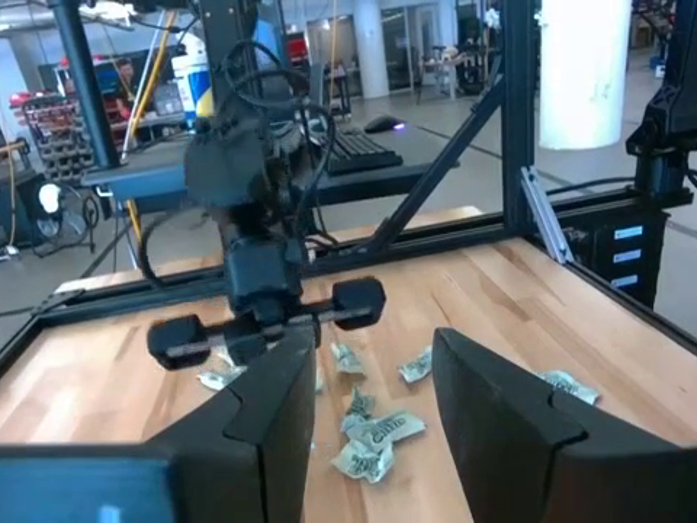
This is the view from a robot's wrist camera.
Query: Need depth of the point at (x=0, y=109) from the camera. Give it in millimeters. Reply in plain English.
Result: Estimated at 3294mm.
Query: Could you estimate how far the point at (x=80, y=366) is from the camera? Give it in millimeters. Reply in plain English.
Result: I'd say 553mm.
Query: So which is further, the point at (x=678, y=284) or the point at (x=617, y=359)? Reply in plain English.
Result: The point at (x=678, y=284) is deeper.
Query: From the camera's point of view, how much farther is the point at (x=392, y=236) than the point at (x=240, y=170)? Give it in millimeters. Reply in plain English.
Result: 353mm behind.
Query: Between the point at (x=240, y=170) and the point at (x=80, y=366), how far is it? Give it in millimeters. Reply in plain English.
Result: Just about 379mm.
